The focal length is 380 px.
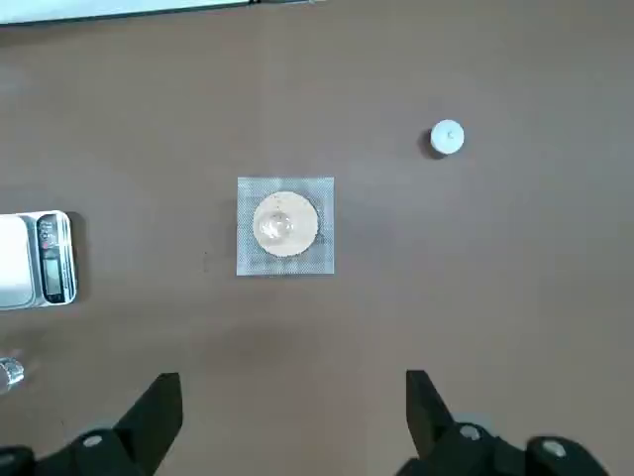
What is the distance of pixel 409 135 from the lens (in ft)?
2.030

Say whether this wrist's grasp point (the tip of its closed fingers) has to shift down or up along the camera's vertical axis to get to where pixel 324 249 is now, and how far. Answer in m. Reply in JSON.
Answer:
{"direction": "up", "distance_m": 0.042}

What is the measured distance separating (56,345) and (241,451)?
1.138 feet

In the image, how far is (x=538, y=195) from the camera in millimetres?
621

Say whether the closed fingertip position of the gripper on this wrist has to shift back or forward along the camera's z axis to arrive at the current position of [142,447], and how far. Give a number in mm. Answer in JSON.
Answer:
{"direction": "back", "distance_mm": 46}

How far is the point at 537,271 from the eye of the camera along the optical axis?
24.51 inches

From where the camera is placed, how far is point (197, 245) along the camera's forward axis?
619 millimetres

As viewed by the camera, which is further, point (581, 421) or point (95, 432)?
point (581, 421)

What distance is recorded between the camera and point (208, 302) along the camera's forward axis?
0.620 m

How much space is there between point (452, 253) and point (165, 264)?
464 mm

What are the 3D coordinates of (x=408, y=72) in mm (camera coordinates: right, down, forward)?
(146, -269, 617)

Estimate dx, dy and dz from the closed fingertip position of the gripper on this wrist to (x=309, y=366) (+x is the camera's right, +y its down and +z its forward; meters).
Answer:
(-0.006, 0.151, 0.467)

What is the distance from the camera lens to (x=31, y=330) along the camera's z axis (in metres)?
0.619

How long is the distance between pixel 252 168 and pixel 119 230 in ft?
0.780

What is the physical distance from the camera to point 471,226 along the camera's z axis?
2.038 ft

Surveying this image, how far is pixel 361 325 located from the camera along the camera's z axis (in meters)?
0.622

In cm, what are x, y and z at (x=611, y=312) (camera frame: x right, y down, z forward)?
(48.1, 12.0, 62.4)

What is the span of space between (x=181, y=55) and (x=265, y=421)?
611 millimetres

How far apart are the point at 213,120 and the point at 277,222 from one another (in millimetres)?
244

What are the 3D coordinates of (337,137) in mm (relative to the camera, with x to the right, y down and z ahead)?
(31, -165, 619)

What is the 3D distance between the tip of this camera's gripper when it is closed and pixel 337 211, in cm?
47.6

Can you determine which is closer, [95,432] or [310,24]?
[95,432]

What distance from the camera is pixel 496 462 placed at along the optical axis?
0.297 feet

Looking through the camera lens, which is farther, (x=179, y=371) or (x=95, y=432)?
(x=179, y=371)

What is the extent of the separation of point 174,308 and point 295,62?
44.3 centimetres
